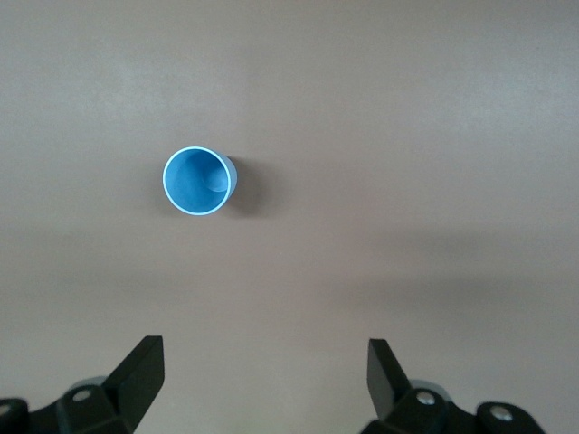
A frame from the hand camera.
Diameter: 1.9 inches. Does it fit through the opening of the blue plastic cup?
Yes
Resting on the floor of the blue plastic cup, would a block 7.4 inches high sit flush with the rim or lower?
No
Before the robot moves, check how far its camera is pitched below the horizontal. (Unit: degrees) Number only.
79
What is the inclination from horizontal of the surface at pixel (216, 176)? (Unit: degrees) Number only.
5
